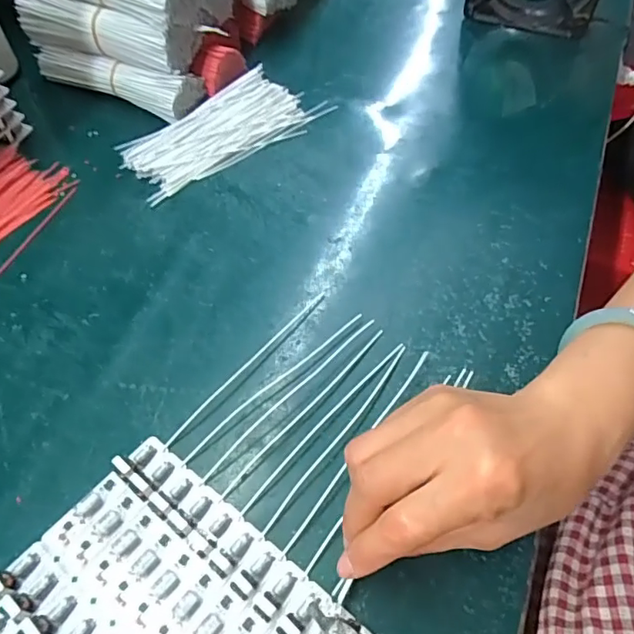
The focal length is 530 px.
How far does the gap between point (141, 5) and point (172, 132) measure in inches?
3.67

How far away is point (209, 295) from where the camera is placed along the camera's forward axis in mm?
362

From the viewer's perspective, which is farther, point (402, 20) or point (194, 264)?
point (402, 20)

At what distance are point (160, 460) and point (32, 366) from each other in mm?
109

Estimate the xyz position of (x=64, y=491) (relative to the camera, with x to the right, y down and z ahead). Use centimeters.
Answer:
(-13.5, 9.4, 28.5)

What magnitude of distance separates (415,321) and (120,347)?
0.189m

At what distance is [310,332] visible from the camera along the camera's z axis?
1.115 feet

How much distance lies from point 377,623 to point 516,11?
1.784ft

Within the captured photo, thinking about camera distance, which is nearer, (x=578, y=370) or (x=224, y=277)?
(x=578, y=370)

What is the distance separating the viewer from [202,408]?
0.313 meters

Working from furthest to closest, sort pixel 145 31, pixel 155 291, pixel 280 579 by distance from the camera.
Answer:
1. pixel 145 31
2. pixel 155 291
3. pixel 280 579

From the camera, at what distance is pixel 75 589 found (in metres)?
0.256

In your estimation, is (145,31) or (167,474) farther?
(145,31)

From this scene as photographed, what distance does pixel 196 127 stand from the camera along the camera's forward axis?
0.450m

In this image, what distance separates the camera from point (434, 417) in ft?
0.765

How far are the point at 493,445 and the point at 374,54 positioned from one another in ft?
1.428

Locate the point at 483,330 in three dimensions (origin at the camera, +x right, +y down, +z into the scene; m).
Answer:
(0.107, 0.009, 0.341)

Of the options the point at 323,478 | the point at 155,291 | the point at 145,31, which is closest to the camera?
the point at 323,478

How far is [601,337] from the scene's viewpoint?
0.282 metres

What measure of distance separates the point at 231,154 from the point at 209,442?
9.60 inches

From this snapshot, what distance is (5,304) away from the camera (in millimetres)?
361

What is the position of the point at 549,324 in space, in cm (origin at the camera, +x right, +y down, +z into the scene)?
(15.0, 0.5, 34.1)

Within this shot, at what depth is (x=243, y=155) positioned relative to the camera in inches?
17.37
